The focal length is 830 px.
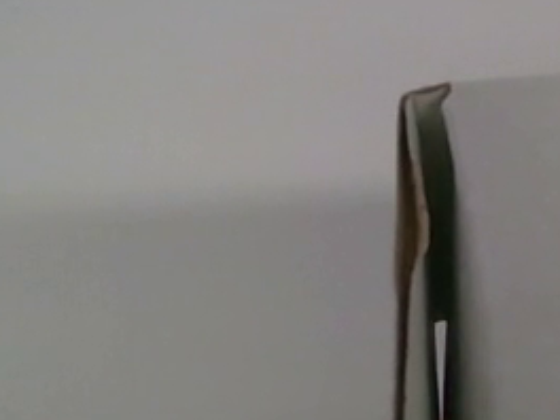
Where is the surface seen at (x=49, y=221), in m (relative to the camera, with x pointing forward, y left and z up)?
(0.319, 0.082, -0.004)

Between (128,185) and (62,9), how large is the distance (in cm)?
11.9

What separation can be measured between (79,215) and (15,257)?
2.7cm

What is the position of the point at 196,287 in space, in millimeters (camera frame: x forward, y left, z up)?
(301, 28, -27)

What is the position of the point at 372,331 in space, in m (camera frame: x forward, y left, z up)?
(0.290, -0.033, -0.043)

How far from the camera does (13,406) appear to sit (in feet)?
0.883

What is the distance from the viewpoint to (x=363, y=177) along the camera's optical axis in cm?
34.1

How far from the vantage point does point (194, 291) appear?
300 millimetres

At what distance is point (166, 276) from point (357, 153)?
9.7cm

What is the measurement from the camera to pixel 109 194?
32.9cm

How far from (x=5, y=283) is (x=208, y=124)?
105 millimetres

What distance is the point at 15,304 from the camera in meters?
0.294

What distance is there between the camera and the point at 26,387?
10.78 inches

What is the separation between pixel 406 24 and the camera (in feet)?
1.359

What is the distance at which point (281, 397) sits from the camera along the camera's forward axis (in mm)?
273

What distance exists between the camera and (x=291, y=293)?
301 mm

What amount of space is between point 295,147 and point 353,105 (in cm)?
3.9
